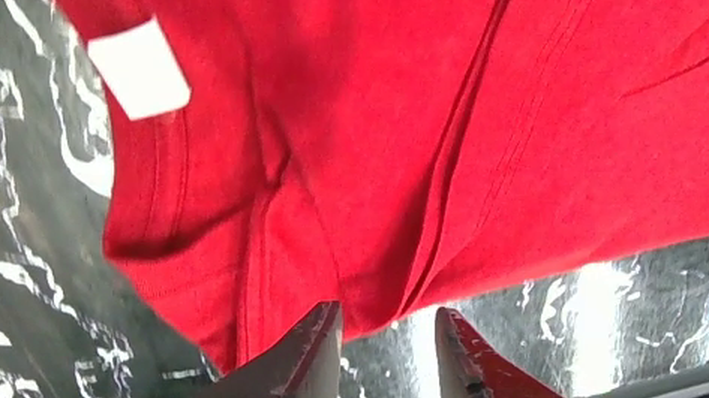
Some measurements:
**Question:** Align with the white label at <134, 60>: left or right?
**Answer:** Relative to the end effector, the white label at <134, 60> falls on the left.

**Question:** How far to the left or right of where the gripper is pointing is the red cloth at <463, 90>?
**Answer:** For the fingers to line up with the red cloth at <463, 90>, the hand should shift 2.5cm to the right.

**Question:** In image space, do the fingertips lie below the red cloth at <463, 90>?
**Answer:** Yep.

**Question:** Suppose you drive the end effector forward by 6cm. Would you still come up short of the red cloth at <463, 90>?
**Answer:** Yep.

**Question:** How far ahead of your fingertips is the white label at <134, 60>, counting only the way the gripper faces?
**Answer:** Counting only the direction the gripper points, the white label at <134, 60> is ahead of the jaw tips by 7.2cm.

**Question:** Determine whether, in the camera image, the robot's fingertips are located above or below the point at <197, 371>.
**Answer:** The robot's fingertips appear above the point at <197, 371> in the camera image.

